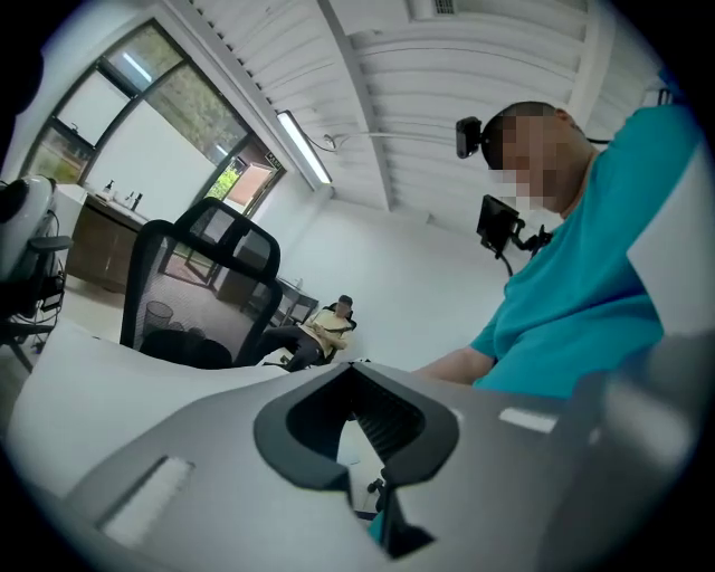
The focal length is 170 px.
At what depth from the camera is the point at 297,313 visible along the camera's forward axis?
229.3 centimetres

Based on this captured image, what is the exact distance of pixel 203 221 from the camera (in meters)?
0.37

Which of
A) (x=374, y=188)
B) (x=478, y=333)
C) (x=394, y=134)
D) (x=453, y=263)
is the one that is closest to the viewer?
(x=394, y=134)

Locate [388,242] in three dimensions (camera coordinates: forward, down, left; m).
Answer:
(2.553, -0.643, -0.493)

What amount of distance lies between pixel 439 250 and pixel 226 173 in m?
3.54

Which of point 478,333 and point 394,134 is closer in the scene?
point 394,134

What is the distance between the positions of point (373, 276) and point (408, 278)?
1.639ft

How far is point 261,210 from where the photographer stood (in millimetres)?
2543

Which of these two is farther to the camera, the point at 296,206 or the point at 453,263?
the point at 296,206

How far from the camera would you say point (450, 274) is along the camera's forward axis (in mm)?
2114

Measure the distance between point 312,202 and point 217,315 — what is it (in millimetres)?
3129

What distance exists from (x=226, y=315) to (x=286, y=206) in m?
2.90

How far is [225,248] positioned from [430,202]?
2536 mm

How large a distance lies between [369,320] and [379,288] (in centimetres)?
46.2

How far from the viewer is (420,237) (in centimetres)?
241.6

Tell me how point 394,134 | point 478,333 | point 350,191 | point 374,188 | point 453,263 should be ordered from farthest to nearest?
point 350,191 → point 374,188 → point 453,263 → point 478,333 → point 394,134

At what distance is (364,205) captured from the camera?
294.8cm

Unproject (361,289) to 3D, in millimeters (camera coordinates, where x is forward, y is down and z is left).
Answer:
(2452, 81, -72)

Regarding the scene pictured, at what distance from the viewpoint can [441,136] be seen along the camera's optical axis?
1.23 m

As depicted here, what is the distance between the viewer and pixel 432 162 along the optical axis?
1.58 meters

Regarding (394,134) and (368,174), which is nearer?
(394,134)

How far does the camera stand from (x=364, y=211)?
289.4cm

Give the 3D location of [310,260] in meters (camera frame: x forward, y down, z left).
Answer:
(2.914, -0.417, 0.821)
